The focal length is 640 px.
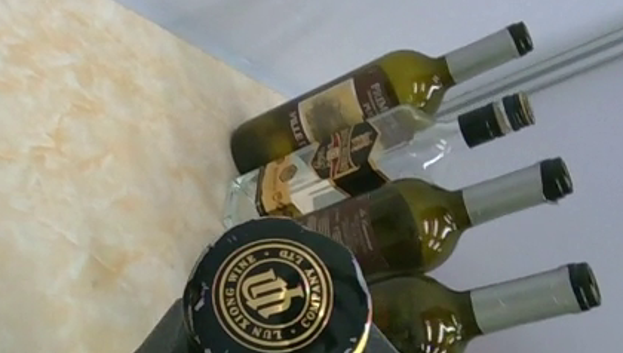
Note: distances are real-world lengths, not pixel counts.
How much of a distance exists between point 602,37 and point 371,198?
582 mm

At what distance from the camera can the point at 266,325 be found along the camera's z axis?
0.328ft

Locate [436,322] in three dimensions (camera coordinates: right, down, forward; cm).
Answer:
(7.6, 9.0, 39.2)

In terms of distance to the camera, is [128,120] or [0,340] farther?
[128,120]

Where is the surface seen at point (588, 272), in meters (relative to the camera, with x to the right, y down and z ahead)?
(0.157, 0.055, 0.372)

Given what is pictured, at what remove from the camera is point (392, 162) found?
52.9cm

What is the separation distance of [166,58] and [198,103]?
0.169 ft

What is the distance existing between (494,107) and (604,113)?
1.540ft

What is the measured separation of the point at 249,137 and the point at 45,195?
0.258m

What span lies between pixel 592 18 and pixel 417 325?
62.6 centimetres

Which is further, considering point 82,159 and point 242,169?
point 242,169

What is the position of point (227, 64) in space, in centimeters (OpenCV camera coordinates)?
(-9.4, -12.3, 71.7)

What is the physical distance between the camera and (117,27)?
562 millimetres

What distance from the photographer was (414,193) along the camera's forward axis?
0.473 m

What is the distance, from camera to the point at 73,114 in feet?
1.557

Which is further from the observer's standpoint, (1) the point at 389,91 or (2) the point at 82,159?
(1) the point at 389,91

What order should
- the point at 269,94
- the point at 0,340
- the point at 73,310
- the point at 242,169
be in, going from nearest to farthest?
the point at 0,340, the point at 73,310, the point at 242,169, the point at 269,94

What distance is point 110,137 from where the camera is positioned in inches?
19.73

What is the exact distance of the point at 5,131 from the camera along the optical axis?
1.353 feet

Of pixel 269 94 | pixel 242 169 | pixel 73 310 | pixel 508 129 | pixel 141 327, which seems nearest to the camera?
pixel 73 310

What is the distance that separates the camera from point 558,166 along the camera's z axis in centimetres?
44.2

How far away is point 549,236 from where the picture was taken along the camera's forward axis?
906 mm

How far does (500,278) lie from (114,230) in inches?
24.61
